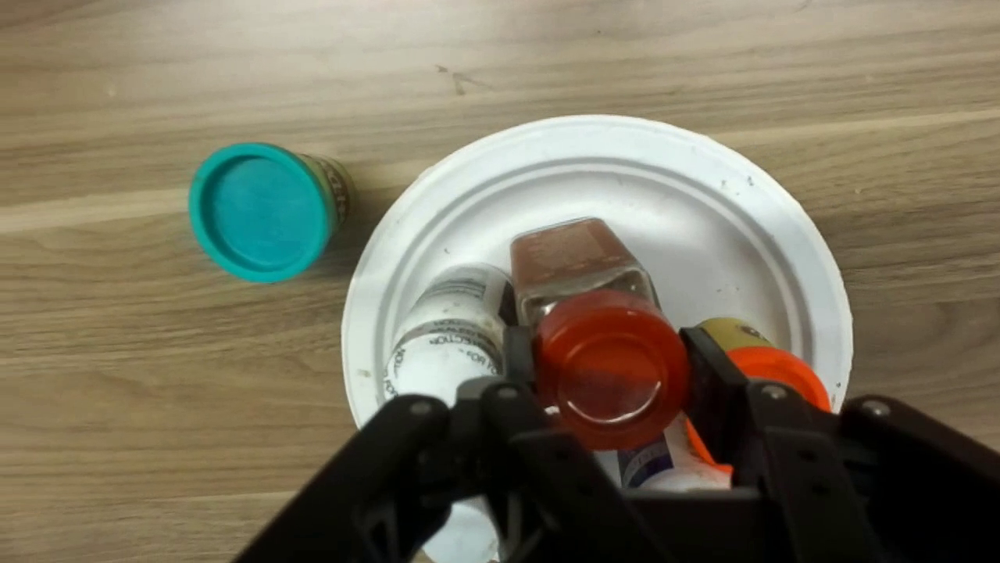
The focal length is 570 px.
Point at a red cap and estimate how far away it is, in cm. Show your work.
Pixel: (612, 378)
Endpoints: (553, 307), (667, 425)
Size in pixels = √((667 − 553)² + (425 − 307)²) = 164 px
Actual size ≈ 4.4 cm
Distance = focal length × actual size / size in pixels = 570 × 4.4 / 164 = 15.3 cm
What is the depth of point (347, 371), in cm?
26.3
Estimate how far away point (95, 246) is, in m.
0.275
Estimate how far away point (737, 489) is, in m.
0.098
